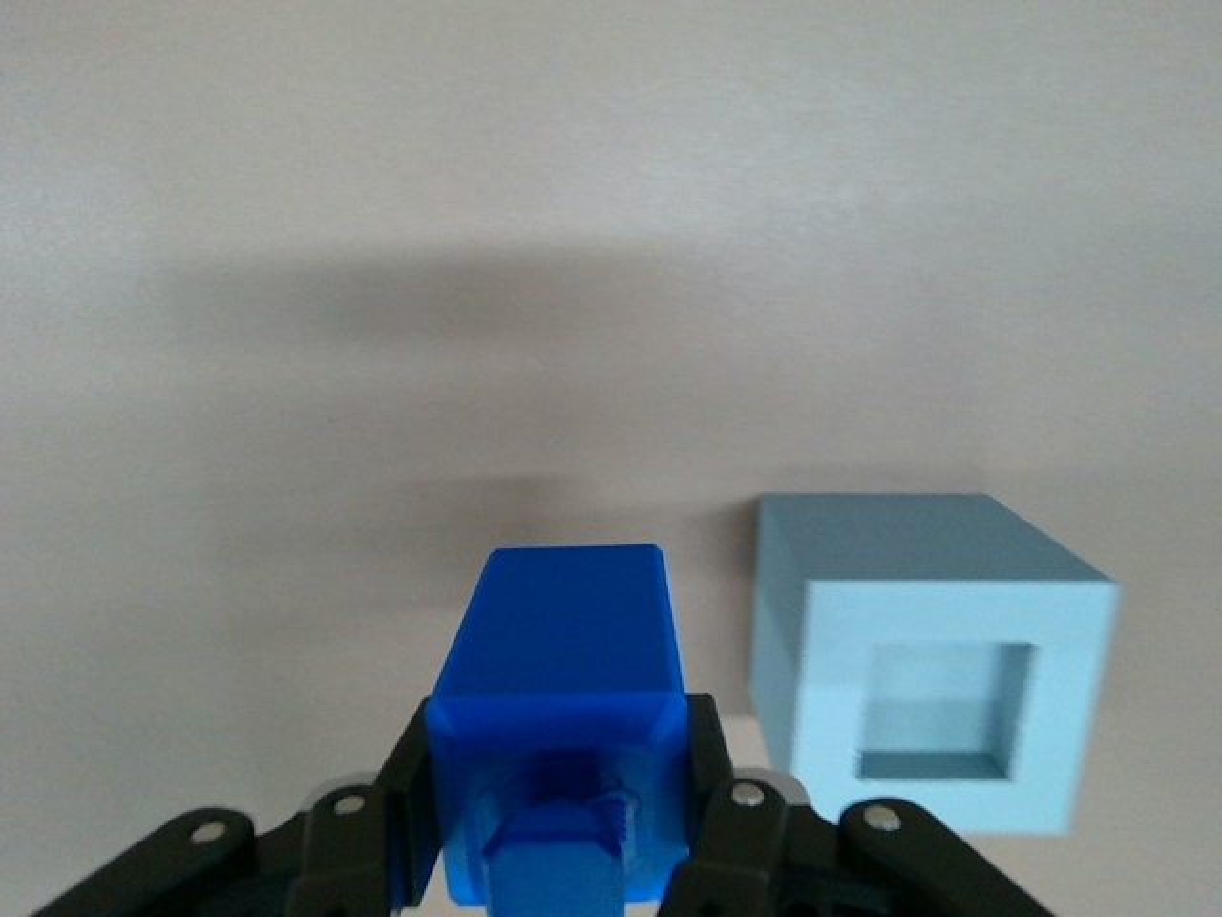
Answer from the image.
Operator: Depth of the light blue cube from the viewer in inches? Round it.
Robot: 9
